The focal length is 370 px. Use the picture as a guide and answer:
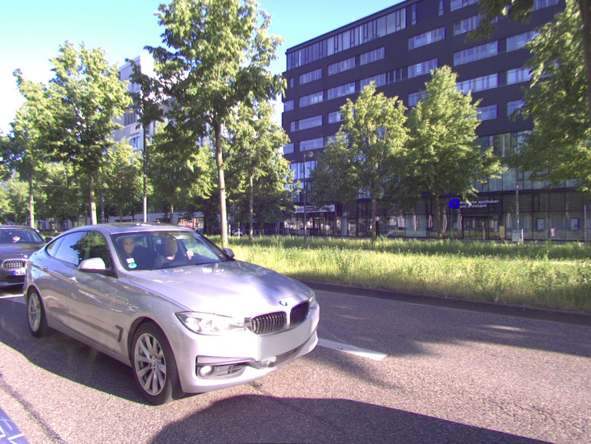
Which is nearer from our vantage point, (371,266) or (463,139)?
(371,266)

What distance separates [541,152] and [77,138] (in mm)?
22062

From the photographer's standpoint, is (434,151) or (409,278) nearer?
(409,278)

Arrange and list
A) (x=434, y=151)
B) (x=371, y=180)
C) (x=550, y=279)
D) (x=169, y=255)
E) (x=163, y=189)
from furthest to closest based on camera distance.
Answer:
(x=163, y=189) → (x=434, y=151) → (x=371, y=180) → (x=550, y=279) → (x=169, y=255)

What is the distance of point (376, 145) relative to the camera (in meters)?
20.0

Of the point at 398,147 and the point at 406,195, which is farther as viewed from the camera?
the point at 406,195

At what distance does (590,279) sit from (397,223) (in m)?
44.2

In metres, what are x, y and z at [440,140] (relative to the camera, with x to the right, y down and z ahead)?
(11.53, -6.33, 29.98)

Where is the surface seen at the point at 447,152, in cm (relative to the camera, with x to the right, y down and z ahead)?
(1117, -492, 2769)

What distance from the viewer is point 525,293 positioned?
633cm

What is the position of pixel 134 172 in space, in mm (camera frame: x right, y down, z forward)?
(-17149, -5096, 38294)

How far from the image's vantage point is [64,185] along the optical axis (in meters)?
45.4

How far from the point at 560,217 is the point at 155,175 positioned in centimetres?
3815

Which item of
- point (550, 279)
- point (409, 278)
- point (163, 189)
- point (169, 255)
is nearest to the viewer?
point (169, 255)

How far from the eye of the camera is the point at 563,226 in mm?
36542

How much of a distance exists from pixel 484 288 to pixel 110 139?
17.6 m

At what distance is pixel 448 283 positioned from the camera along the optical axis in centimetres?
719

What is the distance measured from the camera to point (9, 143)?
23475 millimetres

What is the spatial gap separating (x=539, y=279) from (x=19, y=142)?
93.3ft

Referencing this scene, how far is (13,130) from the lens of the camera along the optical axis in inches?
918

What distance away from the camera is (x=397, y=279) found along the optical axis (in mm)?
7708

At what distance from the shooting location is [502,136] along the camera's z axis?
130ft

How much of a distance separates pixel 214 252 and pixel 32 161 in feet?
80.2
